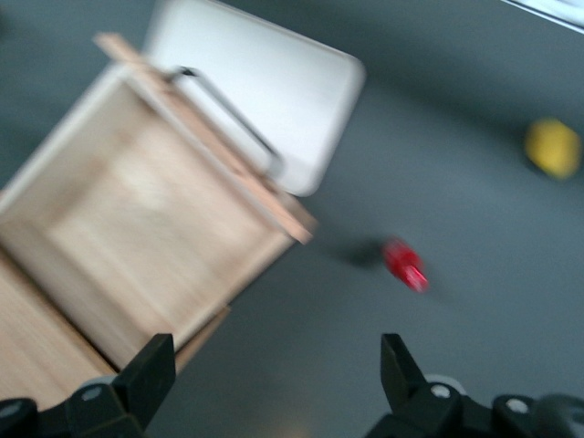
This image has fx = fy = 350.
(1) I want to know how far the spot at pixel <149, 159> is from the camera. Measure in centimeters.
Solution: approx. 42.3 centimeters
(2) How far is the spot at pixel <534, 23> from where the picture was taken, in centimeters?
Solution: approx. 59.8 centimeters
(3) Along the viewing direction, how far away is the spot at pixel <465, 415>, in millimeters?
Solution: approx. 91 millimeters
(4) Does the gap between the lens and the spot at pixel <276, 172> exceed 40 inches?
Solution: no
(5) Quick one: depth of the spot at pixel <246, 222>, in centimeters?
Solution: approx. 41.7 centimeters
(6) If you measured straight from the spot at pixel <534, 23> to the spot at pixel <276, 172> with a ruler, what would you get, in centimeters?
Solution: approx. 51.6 centimeters
